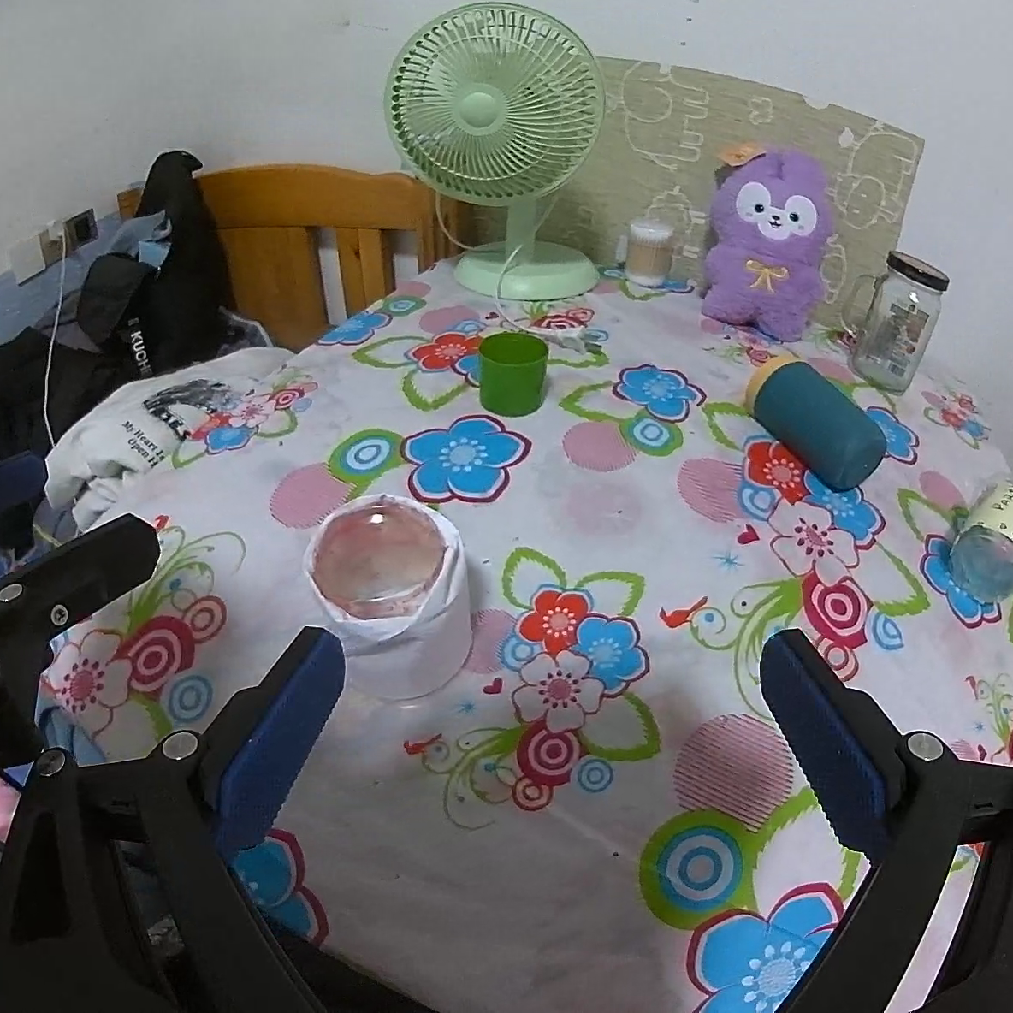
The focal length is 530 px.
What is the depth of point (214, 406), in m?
0.528
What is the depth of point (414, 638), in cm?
18.8
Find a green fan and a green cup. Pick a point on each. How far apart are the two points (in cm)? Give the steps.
Green fan: pixel (500, 150), depth ≈ 41.0 cm
Green cup: pixel (513, 372), depth ≈ 36.1 cm
Gap across the image ≈ 23.0 cm
Depth gap = 41.0 - 36.1 = 4.9 cm
Total distance = √(gap across the image² + depth gap²) = √(23.0² + 4.9²) = 23.5 cm
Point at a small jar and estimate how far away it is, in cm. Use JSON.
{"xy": [995, 539], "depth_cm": 24.8}
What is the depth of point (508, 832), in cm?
18.0
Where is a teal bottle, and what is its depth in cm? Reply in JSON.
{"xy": [816, 423], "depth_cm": 34.0}
